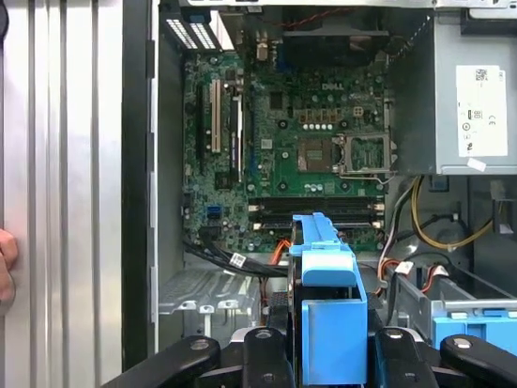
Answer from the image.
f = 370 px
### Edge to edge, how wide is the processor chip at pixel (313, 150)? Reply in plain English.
0.04 meters wide.

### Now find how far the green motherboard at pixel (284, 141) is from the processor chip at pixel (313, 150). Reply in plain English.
I'd say 0.04 meters.

